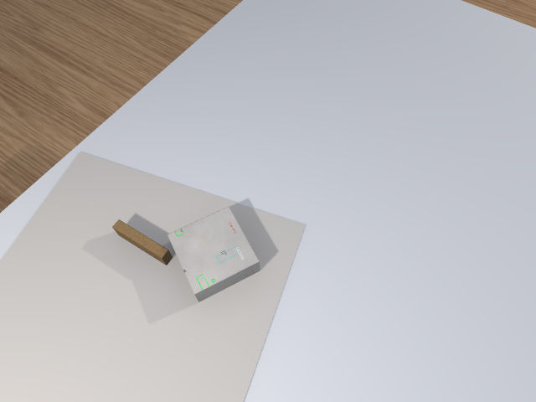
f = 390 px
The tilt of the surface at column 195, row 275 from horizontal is 0°.
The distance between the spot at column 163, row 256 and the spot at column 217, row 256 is 62 millimetres.
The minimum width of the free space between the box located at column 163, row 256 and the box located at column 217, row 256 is 6 millimetres.
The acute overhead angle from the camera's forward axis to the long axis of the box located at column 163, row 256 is 59°.
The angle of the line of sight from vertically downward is 29°.
